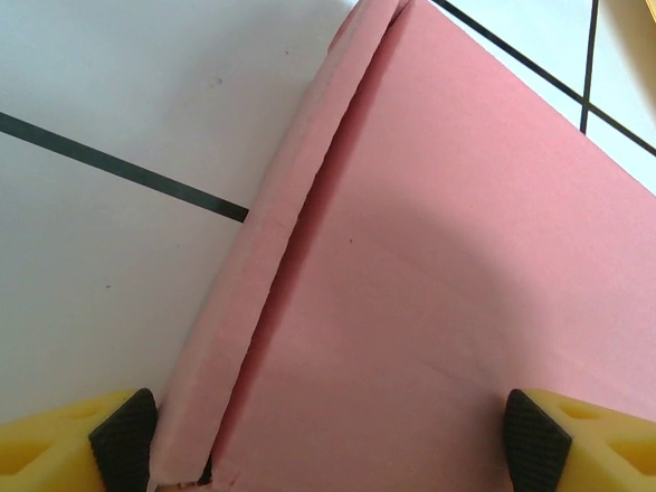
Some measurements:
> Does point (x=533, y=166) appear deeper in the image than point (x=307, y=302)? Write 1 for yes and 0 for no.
1
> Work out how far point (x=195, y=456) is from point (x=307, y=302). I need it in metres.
Approx. 0.031 metres.
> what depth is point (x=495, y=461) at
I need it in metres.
Approx. 0.092 metres.
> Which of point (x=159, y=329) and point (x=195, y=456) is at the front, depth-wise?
Point (x=195, y=456).
